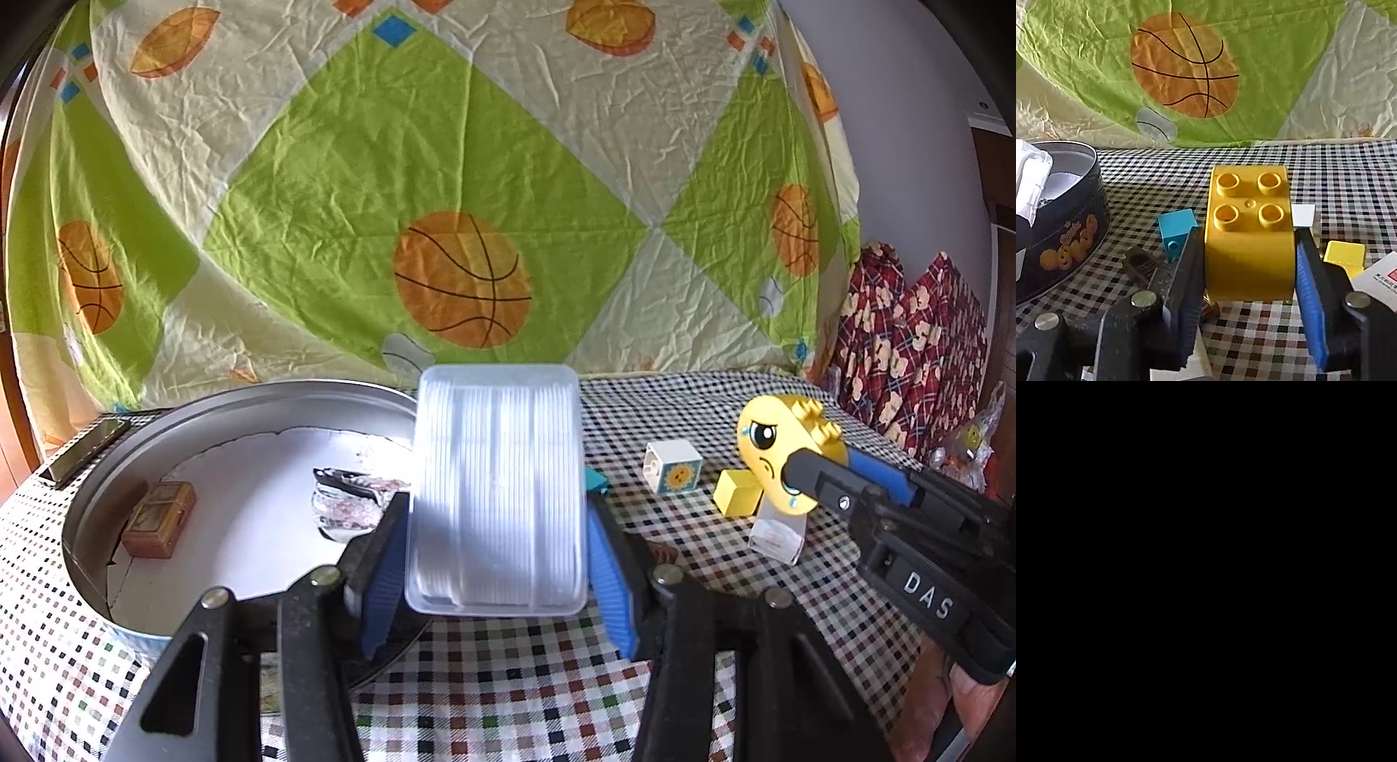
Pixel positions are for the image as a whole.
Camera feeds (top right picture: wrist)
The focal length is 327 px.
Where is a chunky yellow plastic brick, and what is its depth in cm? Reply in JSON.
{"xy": [1250, 239], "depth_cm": 10.9}
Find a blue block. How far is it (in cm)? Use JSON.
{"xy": [1176, 231], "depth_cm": 25.3}
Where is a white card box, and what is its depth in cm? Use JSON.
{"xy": [1396, 279], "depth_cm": 18.7}
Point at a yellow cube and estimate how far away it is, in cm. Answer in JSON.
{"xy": [1345, 256], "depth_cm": 21.5}
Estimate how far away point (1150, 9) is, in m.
0.41
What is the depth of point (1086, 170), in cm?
38.4
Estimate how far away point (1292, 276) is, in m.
0.10
